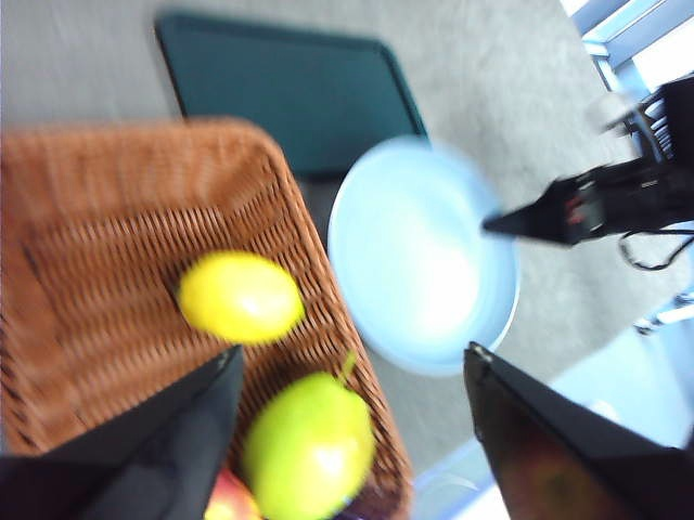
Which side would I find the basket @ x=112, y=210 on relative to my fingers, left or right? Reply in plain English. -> Left, I think.
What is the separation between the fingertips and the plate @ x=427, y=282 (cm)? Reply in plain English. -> 35.5 centimeters from the fingertips.
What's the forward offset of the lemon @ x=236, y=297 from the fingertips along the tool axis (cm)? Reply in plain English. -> Still 15.5 centimeters.
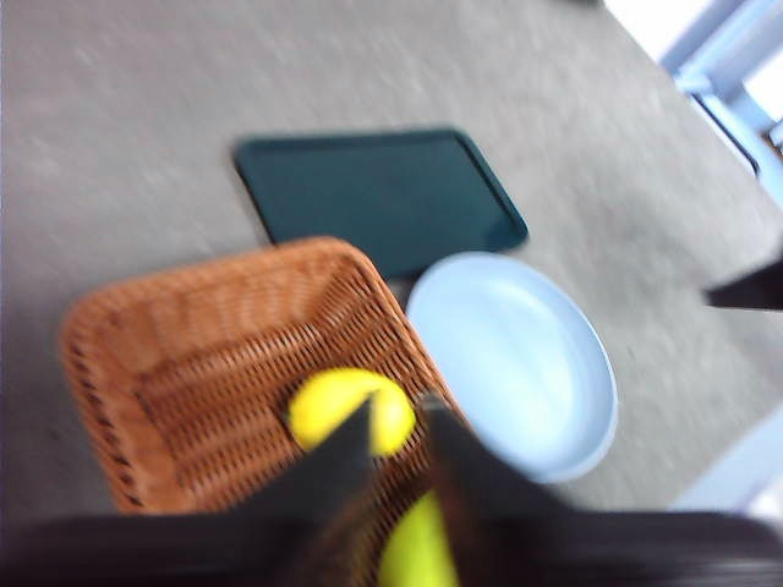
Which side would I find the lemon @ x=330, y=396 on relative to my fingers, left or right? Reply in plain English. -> Left, I think.
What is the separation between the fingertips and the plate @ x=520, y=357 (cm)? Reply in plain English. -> 37.6 centimeters from the fingertips.
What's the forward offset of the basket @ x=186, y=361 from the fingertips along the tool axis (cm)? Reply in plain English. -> Still 20.6 centimeters.
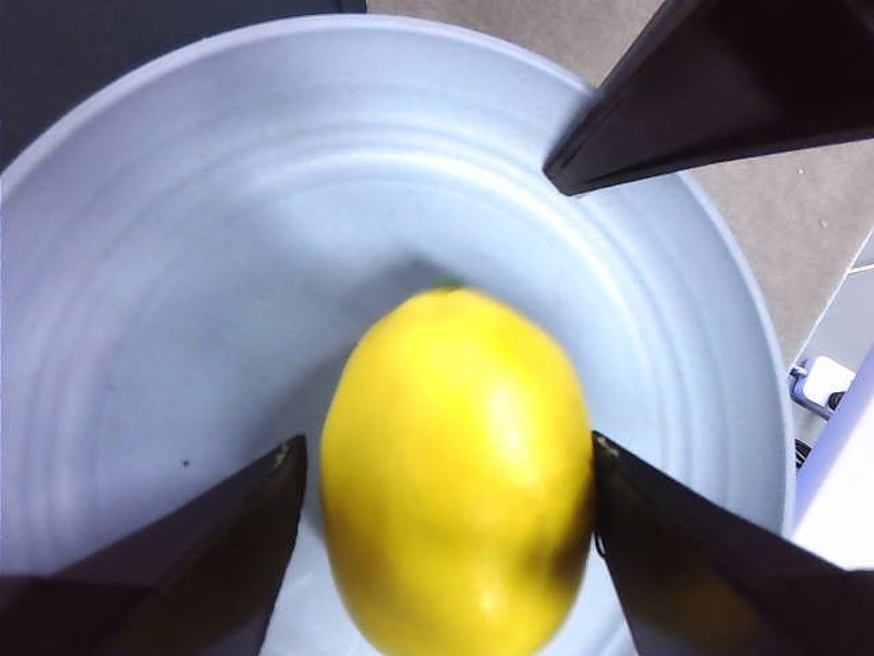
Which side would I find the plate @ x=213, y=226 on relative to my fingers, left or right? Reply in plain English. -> Left, I think.
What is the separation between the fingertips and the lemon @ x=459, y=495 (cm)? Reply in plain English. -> 2.3 centimeters from the fingertips.
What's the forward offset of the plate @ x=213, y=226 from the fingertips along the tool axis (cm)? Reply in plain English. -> Still 4.1 centimeters.
